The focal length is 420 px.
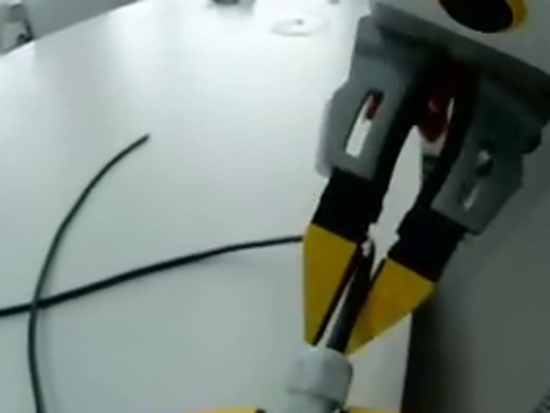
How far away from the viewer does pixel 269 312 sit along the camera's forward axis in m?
0.29

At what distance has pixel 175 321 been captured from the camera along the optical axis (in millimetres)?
278

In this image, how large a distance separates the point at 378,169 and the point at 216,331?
0.17m

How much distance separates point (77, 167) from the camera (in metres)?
0.45

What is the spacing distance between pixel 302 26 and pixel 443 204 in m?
1.02

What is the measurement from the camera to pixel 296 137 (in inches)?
19.91

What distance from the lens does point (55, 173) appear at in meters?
0.45

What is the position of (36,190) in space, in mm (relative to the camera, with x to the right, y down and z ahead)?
(-272, -20, 415)

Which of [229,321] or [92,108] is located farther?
[92,108]

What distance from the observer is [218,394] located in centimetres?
23.3

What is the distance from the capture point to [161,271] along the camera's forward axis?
31.9 cm

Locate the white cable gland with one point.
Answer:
(312,394)

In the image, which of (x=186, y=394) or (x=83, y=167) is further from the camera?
(x=83, y=167)

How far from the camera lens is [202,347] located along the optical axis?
0.26m

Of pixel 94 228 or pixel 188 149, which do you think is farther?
pixel 188 149

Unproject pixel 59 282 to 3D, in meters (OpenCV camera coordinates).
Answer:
(-0.179, 0.061, 0.306)

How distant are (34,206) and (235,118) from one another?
28.7 cm

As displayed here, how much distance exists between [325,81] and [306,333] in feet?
1.94
